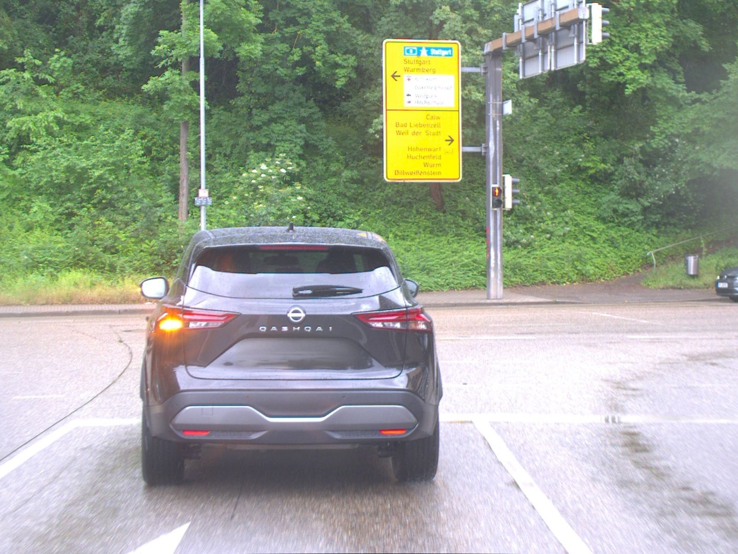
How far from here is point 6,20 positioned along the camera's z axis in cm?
4958

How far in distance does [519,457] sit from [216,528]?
3305mm

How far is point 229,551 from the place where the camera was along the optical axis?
27.0 feet

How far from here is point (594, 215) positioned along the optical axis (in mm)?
47936

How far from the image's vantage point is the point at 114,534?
861 centimetres

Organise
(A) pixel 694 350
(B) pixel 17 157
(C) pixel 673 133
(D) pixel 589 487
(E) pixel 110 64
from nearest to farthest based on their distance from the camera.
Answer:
(D) pixel 589 487
(A) pixel 694 350
(B) pixel 17 157
(C) pixel 673 133
(E) pixel 110 64

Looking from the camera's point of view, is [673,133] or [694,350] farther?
[673,133]

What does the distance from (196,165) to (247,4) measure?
456cm

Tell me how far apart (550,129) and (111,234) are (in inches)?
627

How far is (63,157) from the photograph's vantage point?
4378 cm

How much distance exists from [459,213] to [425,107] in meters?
7.95

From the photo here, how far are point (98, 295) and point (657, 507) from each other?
31096mm

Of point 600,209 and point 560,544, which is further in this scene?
point 600,209

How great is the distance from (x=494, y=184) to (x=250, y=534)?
1565 inches

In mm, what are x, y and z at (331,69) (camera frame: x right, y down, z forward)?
(-1268, -7064, 54067)

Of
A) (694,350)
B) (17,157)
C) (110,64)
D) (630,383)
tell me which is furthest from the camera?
(110,64)

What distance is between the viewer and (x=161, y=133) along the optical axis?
47.1m

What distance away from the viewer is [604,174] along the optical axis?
159 feet

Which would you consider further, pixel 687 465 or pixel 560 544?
pixel 687 465

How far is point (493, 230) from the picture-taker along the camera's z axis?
1815 inches

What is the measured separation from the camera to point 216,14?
42465mm

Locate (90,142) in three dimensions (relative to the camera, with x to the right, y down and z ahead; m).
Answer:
(-7.72, -3.69, 43.77)

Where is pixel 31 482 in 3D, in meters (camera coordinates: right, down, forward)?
(-2.17, 1.31, 10.17)
